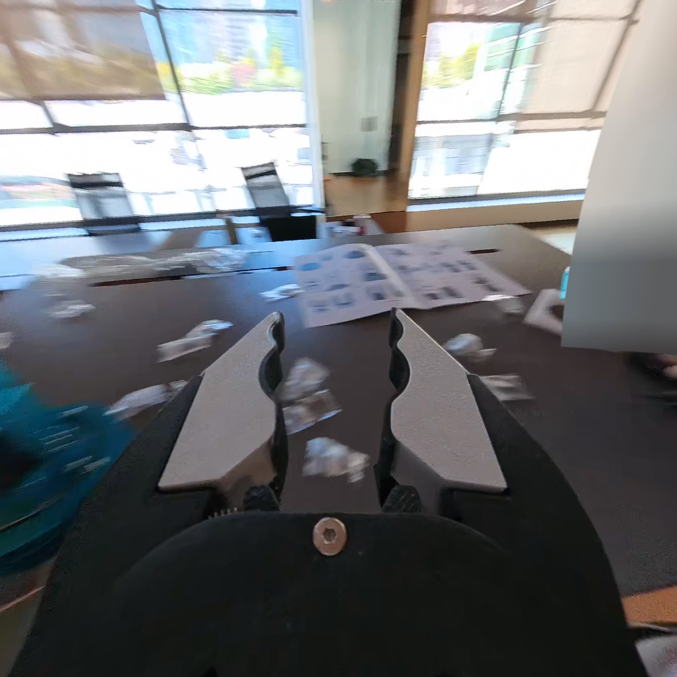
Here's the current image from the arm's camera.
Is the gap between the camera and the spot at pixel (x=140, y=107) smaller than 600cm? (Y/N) Y.
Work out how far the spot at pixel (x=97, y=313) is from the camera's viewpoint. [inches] 19.9in.
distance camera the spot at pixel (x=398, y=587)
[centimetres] 4.4cm.
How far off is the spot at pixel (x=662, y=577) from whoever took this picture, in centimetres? 21.0cm.
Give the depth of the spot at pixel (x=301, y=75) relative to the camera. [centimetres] 277.2cm.
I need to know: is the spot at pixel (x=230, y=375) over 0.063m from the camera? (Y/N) Y.
